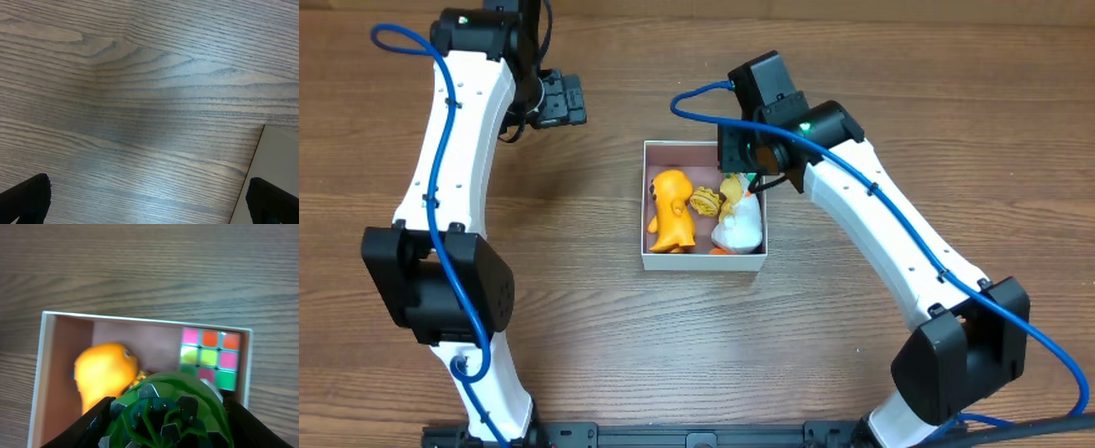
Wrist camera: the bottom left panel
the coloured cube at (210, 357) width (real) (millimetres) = 16
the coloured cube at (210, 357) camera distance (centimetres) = 20
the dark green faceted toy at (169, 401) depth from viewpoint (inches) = 3
